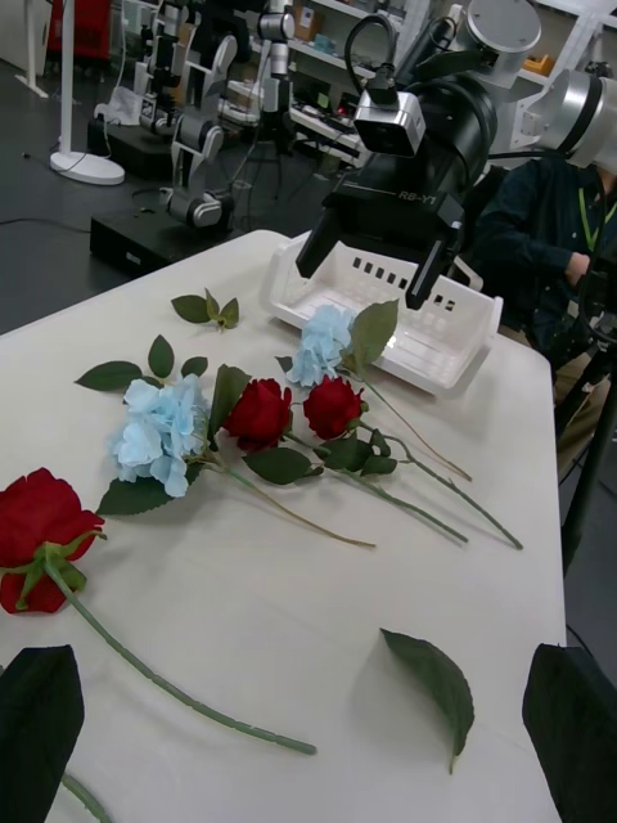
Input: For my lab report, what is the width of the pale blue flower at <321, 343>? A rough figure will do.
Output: ~6 cm
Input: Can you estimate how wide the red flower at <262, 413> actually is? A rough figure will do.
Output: ~6 cm
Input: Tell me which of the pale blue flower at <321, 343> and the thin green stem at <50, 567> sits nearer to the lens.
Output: the thin green stem
